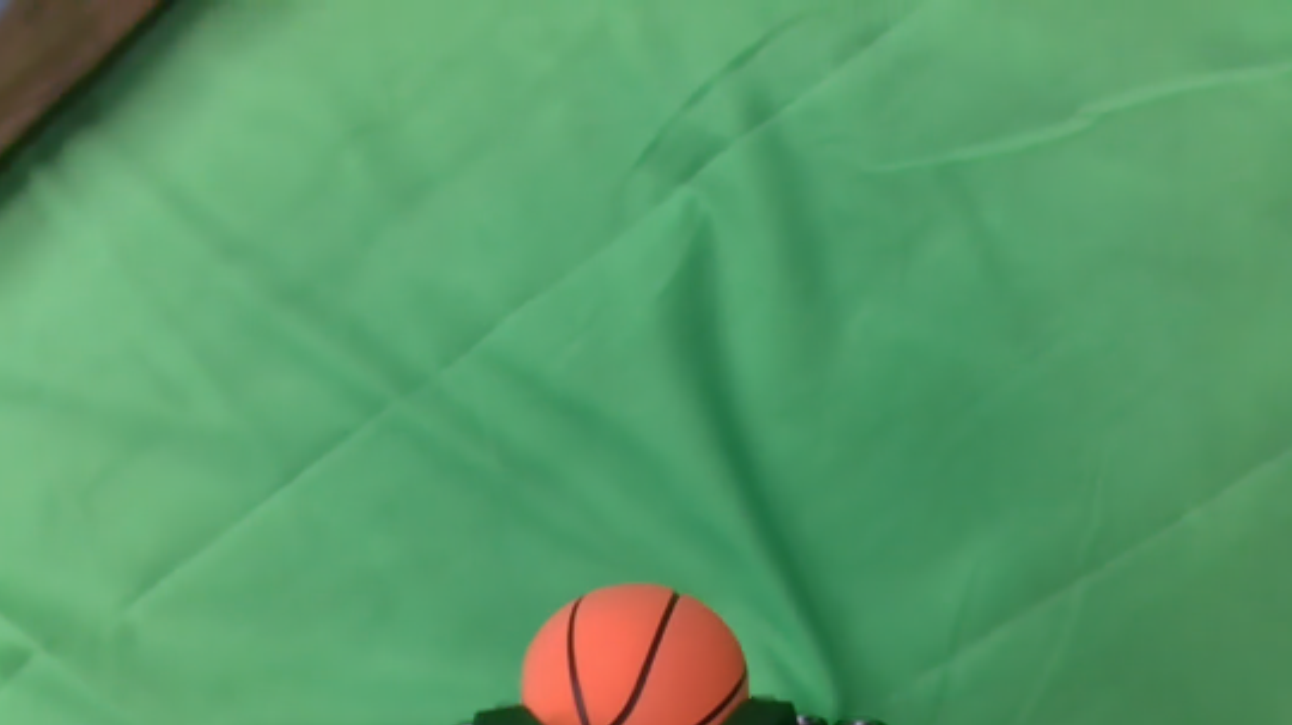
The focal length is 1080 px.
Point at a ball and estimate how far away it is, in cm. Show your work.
Pixel: (632, 659)
Opposite edges: (521, 676), (746, 667)
Apparent size = sqrt((746 - 521)^2 + (676 - 667)^2) = 225 px
Actual size: about 3.4 cm
Distance from the camera = focal length * actual size / apparent size = 1080 * 3.4 / 225 = 16.3 cm
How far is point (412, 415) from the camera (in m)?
0.37
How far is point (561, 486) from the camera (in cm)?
36.7
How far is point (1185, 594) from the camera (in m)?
0.34
